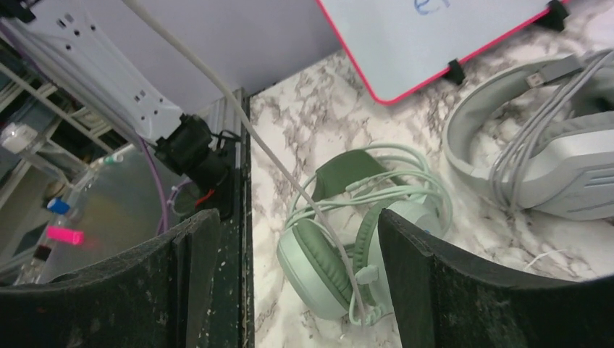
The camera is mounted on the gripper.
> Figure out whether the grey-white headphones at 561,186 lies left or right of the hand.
right
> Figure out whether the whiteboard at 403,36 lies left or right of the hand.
right
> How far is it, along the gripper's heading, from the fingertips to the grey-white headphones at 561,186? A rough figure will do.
approximately 7 cm
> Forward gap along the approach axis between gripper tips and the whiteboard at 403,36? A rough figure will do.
approximately 37 cm
